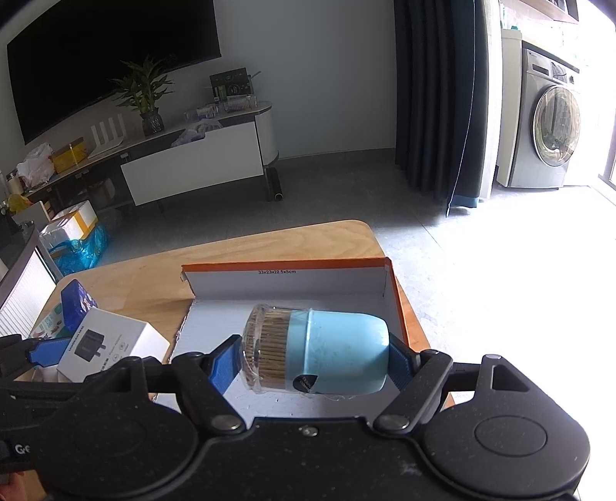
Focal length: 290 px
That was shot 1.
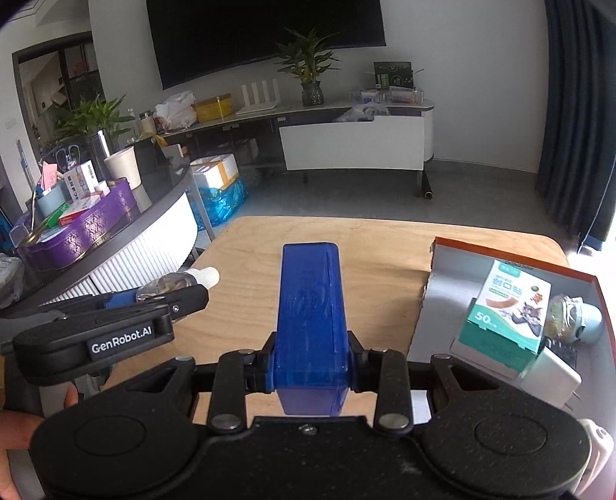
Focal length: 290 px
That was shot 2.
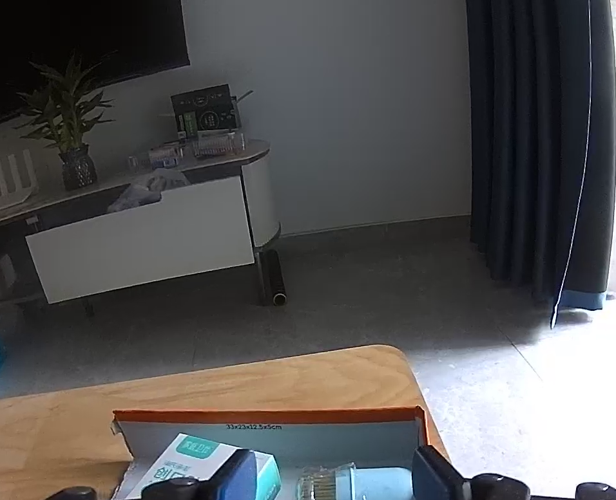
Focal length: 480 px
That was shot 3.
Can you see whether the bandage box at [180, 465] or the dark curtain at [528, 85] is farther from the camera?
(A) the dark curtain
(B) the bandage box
(A)
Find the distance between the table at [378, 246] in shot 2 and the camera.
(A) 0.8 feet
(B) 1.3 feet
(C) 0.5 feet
(B)
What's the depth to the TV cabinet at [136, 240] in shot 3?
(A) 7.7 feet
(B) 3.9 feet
(B)
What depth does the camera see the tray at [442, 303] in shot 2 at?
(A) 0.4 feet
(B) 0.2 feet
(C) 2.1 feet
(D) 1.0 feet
(D)
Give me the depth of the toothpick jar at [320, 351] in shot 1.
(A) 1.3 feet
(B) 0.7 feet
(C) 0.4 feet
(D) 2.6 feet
(C)
